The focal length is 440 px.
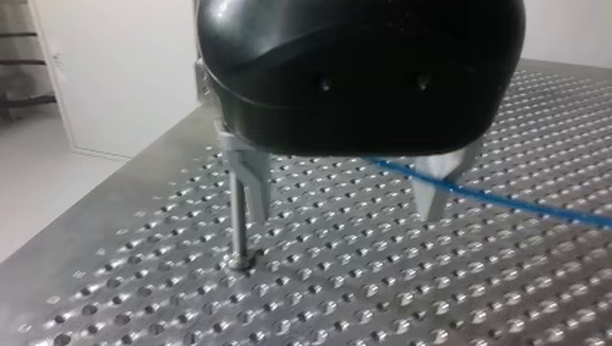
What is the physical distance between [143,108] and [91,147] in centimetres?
31.8

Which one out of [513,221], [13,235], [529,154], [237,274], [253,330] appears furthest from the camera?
[13,235]

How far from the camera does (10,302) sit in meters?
0.238

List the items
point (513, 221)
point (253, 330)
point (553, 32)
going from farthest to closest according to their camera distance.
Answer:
point (553, 32) → point (513, 221) → point (253, 330)

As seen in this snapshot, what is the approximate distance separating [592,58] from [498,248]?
3.054 ft

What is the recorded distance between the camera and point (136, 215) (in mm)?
305

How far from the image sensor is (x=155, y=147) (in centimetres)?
38.4

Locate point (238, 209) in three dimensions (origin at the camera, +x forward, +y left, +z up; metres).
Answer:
(0.248, 0.040, -0.015)

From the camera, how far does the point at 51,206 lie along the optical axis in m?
1.378

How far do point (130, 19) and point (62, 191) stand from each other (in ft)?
1.969

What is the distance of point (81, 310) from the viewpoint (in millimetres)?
236

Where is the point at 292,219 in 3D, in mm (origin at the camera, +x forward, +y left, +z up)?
(309, 12, -26)

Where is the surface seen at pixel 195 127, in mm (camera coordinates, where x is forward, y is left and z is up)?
(421, 109, 53)

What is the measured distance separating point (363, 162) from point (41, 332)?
0.842ft

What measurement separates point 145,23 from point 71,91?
1.385 feet

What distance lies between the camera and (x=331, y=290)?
256mm

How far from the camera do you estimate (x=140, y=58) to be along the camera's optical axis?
1.366m

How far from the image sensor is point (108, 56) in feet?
4.577

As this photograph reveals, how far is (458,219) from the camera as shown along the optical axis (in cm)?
31.8

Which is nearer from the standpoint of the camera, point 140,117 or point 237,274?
point 237,274

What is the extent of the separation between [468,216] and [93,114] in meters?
1.521

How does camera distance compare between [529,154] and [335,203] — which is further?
[529,154]

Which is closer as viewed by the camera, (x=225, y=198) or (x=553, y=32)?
(x=225, y=198)
